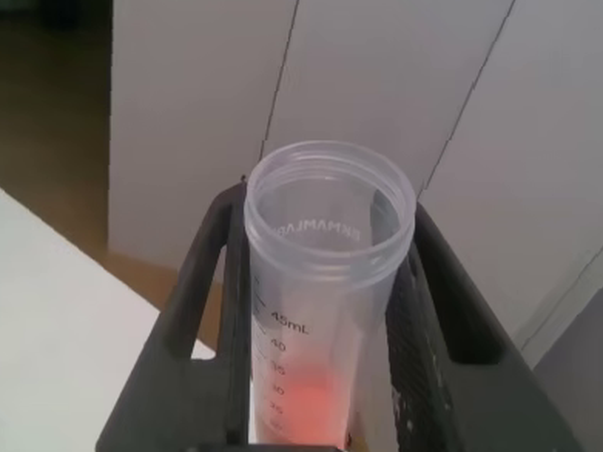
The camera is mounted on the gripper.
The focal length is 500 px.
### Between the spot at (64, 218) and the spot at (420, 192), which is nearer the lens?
the spot at (420, 192)

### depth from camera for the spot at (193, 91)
approx. 1194 mm

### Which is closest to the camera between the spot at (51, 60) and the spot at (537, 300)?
the spot at (537, 300)

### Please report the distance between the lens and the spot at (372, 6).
approx. 962 mm

